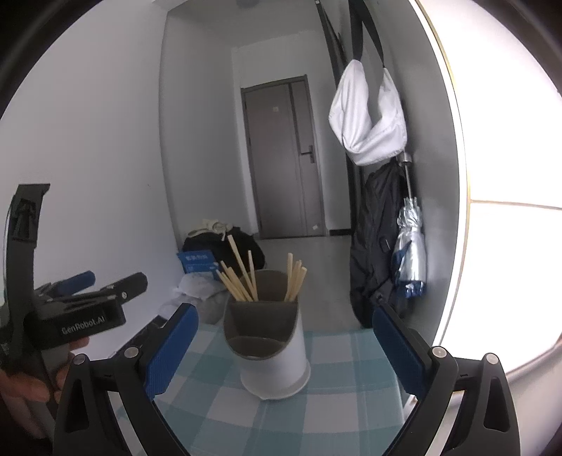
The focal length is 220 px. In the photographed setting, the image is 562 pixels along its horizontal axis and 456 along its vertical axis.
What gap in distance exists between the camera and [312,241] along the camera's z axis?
97.29 inches

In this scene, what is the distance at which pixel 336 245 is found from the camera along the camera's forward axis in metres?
2.222

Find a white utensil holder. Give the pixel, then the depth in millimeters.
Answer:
(272, 354), 237 millimeters

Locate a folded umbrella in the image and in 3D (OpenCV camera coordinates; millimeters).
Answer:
(411, 253), at (270, 21, 416)

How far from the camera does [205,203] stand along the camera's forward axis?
1.763m

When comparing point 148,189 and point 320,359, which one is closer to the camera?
point 320,359

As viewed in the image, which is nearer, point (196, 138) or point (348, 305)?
point (348, 305)

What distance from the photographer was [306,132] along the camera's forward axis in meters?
2.270

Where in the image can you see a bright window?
(509, 175)

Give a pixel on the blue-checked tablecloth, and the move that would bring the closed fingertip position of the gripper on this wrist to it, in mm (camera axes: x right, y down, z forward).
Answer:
(337,396), offset (75, 194, 130)

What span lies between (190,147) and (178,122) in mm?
249

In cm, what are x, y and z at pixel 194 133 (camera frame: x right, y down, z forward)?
(-78.9, -94.3, 155.8)

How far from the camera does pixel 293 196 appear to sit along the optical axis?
2.567 m

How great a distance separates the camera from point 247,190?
2600 millimetres

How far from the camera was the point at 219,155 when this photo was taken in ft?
6.480

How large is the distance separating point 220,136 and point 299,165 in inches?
38.20

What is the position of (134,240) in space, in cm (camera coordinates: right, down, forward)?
(-85.3, -1.5, 100.0)

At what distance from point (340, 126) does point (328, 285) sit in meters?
1.145

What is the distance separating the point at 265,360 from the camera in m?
0.235

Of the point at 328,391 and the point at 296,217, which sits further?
the point at 296,217

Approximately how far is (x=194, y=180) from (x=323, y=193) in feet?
4.822
